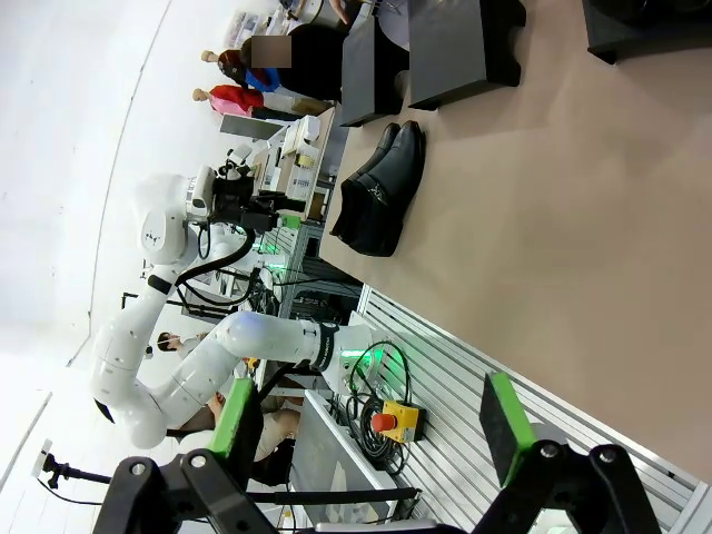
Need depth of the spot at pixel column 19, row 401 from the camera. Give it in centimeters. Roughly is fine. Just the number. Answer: 265
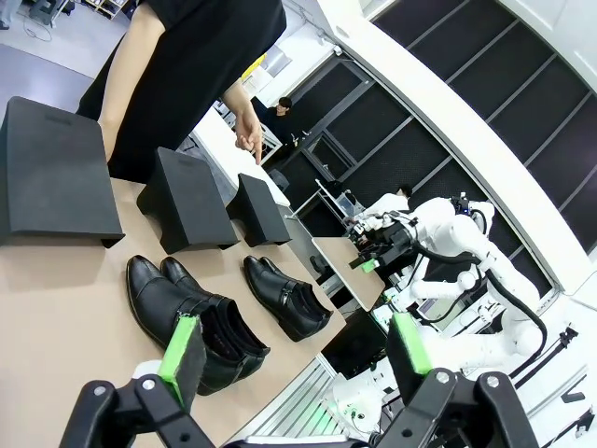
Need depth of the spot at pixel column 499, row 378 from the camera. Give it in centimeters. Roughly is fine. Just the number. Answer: 10
